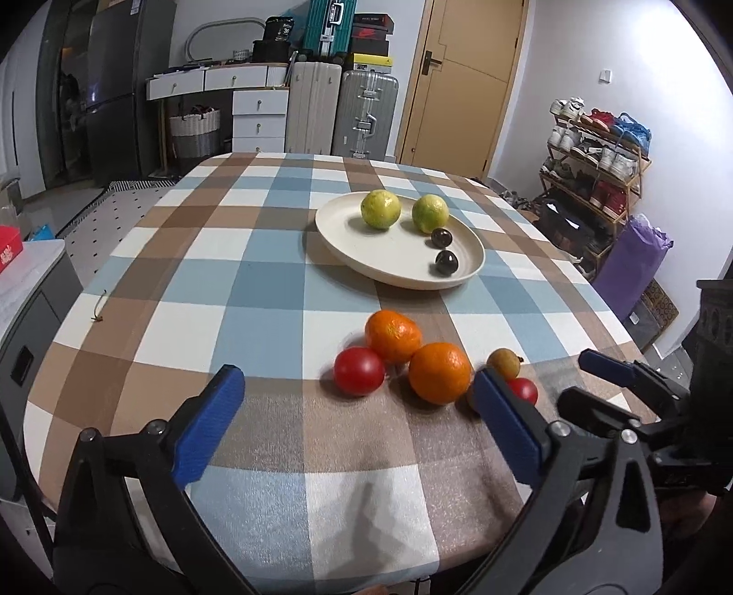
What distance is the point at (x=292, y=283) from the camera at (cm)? Its depth is about 25.0 cm.
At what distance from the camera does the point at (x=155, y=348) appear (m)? Close to 0.167 m.
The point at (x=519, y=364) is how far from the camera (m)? Its depth is about 0.182 m.
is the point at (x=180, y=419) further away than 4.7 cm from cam yes
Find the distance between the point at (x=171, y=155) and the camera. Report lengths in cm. That's 152.5 cm.
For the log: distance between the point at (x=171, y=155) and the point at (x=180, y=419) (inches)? They're about 85.4 in apart.
